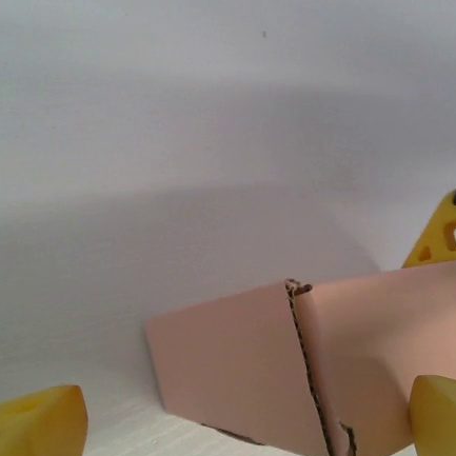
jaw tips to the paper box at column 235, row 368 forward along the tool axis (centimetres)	2.0
